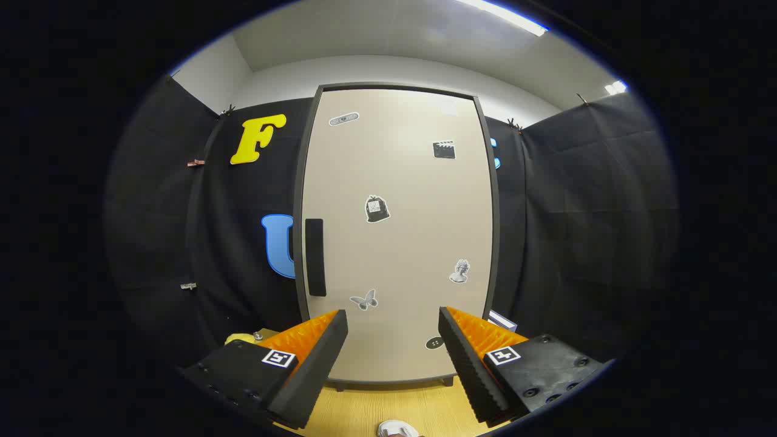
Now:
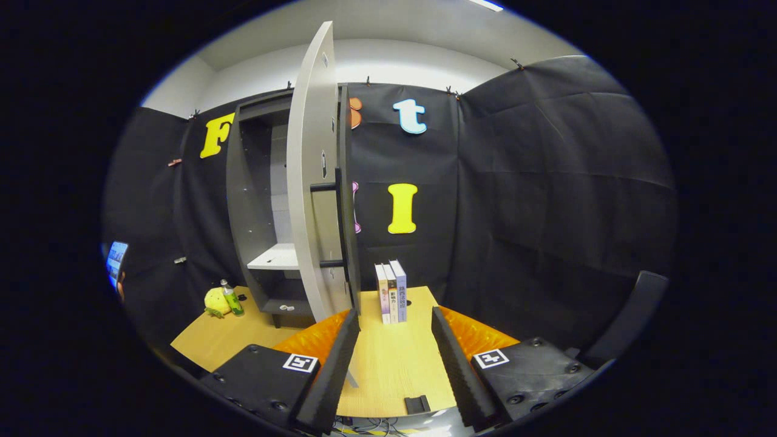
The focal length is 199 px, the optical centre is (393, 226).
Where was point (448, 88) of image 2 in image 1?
[510, 121]
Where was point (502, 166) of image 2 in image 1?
[573, 206]
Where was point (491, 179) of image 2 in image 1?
[563, 219]
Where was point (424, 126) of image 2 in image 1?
[498, 161]
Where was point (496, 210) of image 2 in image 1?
[567, 251]
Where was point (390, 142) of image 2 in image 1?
hidden
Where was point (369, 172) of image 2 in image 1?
hidden
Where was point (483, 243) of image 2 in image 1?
[550, 286]
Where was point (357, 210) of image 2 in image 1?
hidden
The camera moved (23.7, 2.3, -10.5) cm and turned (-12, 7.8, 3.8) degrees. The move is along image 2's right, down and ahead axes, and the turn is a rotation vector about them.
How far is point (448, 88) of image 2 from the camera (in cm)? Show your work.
Match in image 1: (510, 121)
Lens distortion: too large to triangulate
Depth by eye ≈ 101.5 cm
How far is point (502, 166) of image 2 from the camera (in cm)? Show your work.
Match in image 1: (573, 206)
Lens distortion: too large to triangulate
Depth by eye ≈ 84.4 cm
